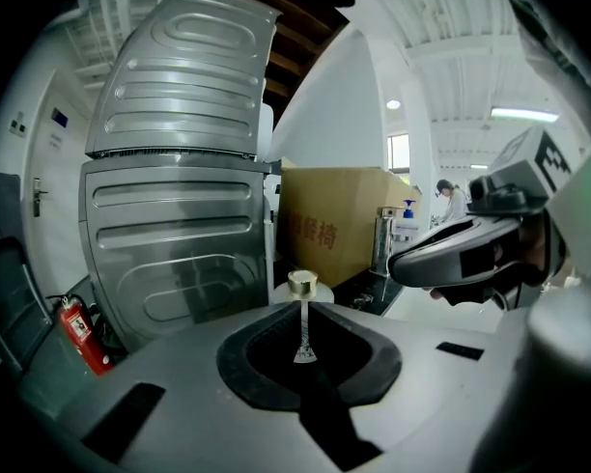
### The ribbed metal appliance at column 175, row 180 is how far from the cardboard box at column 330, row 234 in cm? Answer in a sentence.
From the cardboard box at column 330, row 234 to the ribbed metal appliance at column 175, row 180 it is 46.5 cm.

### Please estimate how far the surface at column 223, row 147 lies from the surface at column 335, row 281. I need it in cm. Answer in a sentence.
The actual distance between the surface at column 223, row 147 and the surface at column 335, row 281 is close to 53.4 cm.

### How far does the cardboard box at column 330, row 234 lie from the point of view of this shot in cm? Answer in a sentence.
The distance from the camera to the cardboard box at column 330, row 234 comes out to 47.9 cm.

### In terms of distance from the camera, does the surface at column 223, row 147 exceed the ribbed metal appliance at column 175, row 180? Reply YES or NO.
YES

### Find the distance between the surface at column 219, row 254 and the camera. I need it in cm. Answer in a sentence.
The estimated depth of the surface at column 219, row 254 from the camera is 37.4 cm.

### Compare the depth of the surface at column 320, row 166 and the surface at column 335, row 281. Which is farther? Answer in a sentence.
Between the surface at column 320, row 166 and the surface at column 335, row 281, the one lying at greater depth is the surface at column 320, row 166.

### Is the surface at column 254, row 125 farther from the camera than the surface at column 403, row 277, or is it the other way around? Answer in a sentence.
As for the surface at column 254, row 125 and the surface at column 403, row 277, the farther away is the surface at column 254, row 125.

